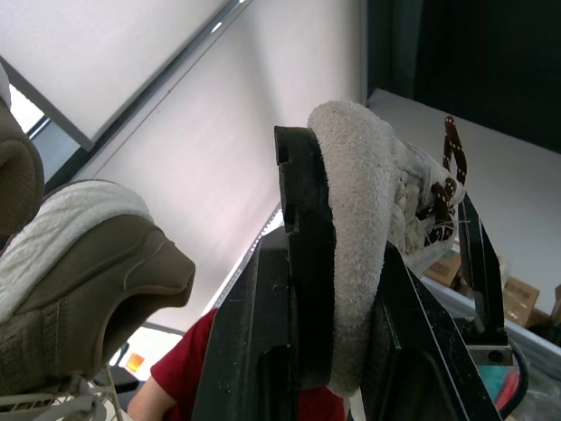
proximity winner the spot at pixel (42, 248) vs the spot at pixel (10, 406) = the spot at pixel (10, 406)
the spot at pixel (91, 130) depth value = 100.4 cm
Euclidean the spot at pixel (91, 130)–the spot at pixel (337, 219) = 110.5 cm
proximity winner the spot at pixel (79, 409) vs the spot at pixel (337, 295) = the spot at pixel (337, 295)
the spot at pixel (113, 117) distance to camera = 105.5 cm
